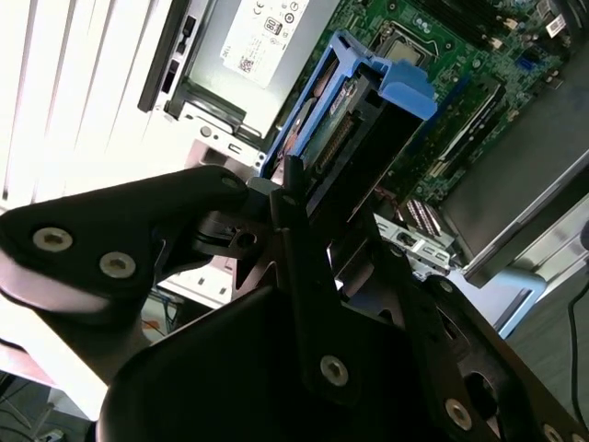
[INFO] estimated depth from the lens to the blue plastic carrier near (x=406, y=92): 11.4cm
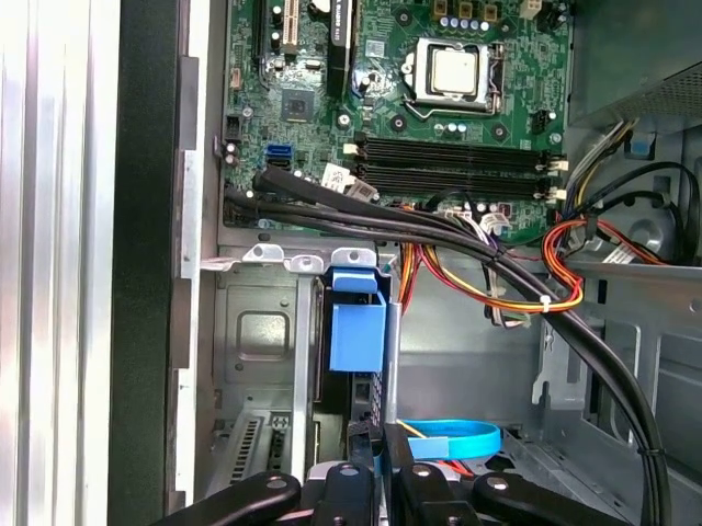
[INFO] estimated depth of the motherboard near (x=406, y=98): 30.6cm
